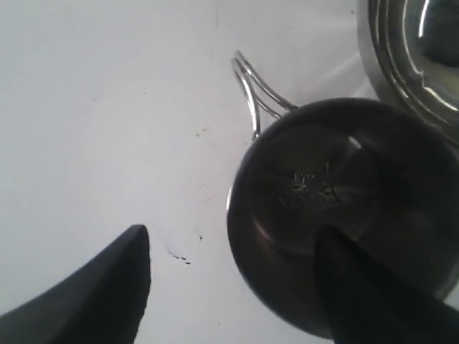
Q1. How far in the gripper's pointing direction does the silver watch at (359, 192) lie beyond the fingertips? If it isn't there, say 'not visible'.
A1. not visible

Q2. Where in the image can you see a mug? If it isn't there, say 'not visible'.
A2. (323, 208)

